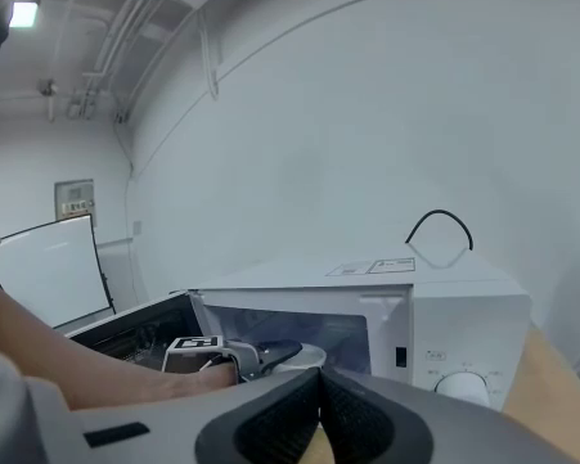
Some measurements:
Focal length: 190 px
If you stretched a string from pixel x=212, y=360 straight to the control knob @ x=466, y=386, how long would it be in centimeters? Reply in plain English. The distance separating pixel x=212, y=360 and the control knob @ x=466, y=386 is roughly 24.1 cm.
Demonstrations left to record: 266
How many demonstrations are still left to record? 266 demonstrations
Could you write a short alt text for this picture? A person's arm and a gripper in front of a white microwave in a white-walled room.
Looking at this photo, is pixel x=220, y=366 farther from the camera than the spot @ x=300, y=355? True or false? false
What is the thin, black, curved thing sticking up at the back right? A cable or cord
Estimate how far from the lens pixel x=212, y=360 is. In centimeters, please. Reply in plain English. From the lens, pixel x=212, y=360 is about 18.7 cm away.
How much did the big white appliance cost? The photo doesn't show its price, so I can't tell.
